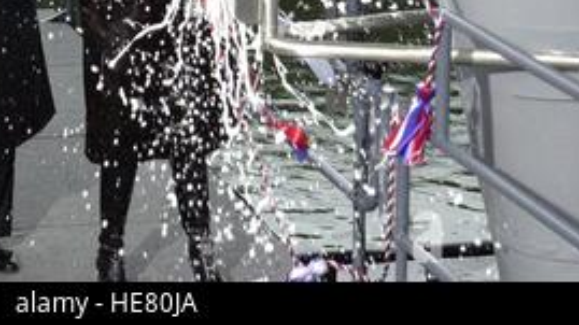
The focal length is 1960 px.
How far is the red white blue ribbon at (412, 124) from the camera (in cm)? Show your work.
Endpoints: (427, 78), (405, 162)
Actual size ≈ 17.9 cm
Size in pixels = √((427 − 405)² + (162 − 78)²) = 87 px
Depth = focal length × actual size / size in pixels = 1960 × 17.9 / 87 = 403.3 cm
